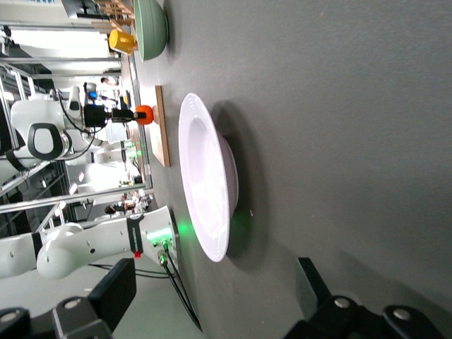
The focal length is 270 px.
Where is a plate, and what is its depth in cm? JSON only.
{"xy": [207, 164], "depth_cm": 39.4}
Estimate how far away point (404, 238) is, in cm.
13.3
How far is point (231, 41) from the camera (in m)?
0.288
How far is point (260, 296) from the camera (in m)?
0.303
